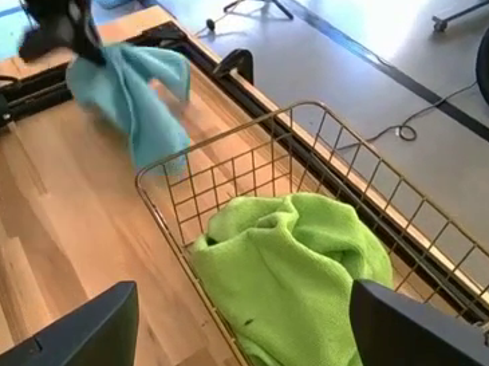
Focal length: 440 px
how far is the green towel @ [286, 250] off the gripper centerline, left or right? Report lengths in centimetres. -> Right 5.2 centimetres.
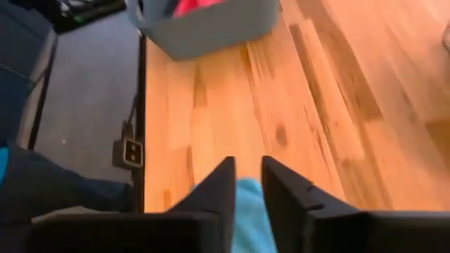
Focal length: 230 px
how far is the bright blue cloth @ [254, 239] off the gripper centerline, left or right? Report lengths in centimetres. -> Right 1.9 centimetres.
